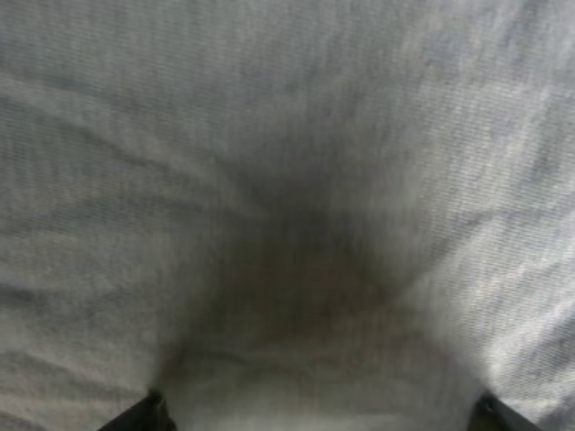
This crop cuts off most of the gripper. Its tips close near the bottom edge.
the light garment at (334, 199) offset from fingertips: 0.3cm right, 4.6cm up, 0.0cm back.
